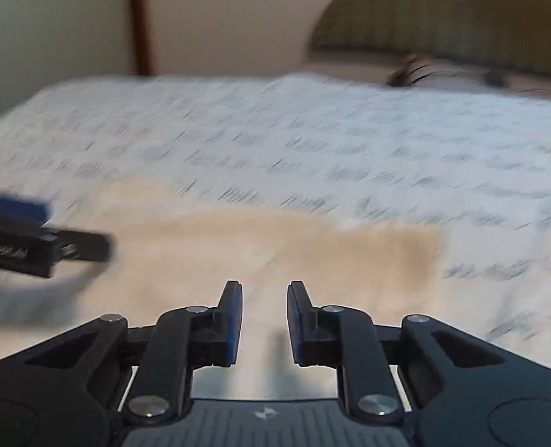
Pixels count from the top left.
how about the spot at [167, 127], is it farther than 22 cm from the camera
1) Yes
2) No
1
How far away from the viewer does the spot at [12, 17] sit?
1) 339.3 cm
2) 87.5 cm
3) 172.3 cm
2
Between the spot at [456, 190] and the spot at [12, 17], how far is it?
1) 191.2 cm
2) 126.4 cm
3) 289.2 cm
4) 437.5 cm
2
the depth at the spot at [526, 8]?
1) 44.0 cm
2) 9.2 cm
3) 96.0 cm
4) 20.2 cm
3
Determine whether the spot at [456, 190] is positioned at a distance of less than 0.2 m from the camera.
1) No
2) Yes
1
